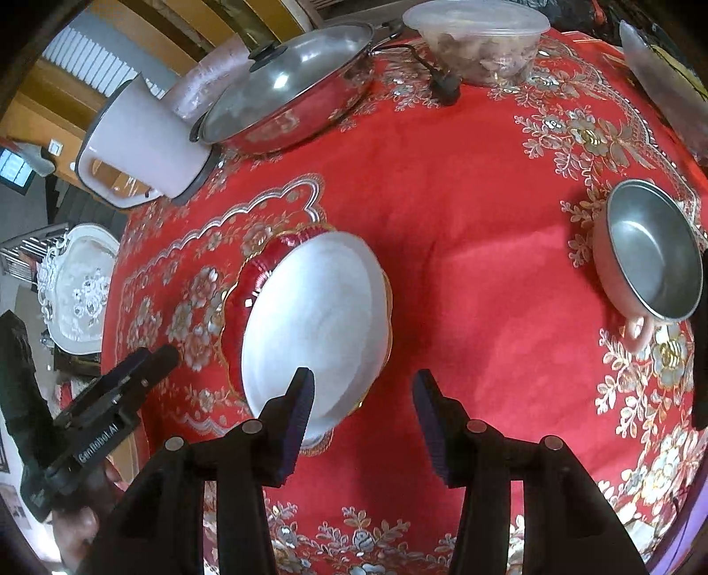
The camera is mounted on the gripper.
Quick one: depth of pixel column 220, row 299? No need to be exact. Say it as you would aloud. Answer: twenty-eight centimetres
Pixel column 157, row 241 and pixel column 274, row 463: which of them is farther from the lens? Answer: pixel column 157, row 241
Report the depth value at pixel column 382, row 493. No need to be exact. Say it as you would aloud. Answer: seventeen centimetres
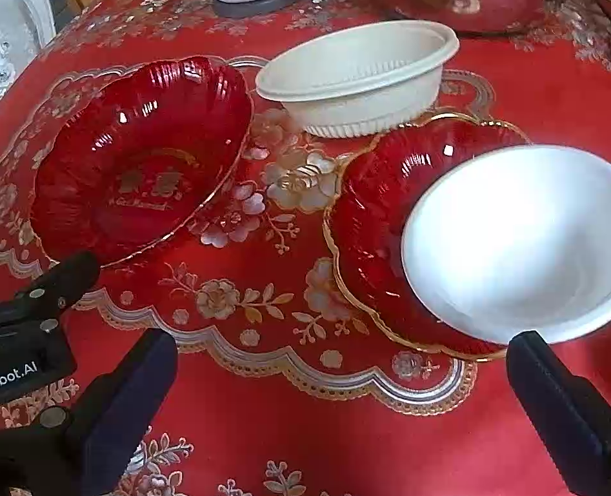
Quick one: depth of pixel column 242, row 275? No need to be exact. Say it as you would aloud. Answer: twenty-six centimetres
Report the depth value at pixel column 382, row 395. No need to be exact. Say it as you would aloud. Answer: twenty centimetres
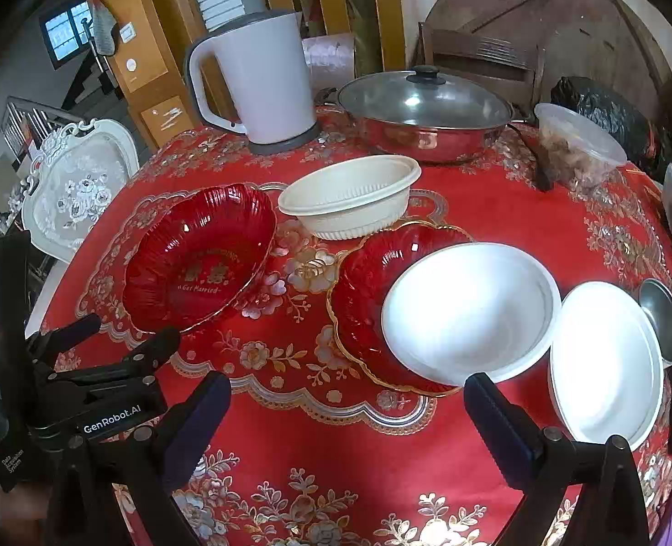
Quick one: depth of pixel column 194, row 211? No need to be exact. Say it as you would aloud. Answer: thirty-two centimetres
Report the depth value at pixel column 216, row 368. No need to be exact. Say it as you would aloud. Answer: twenty-four centimetres
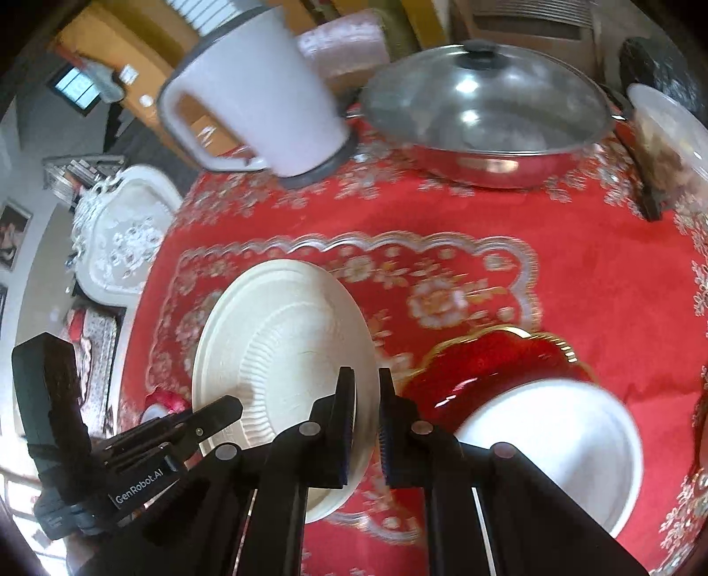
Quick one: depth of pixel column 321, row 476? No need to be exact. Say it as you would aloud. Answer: seven centimetres
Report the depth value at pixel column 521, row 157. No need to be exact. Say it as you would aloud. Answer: fifteen centimetres
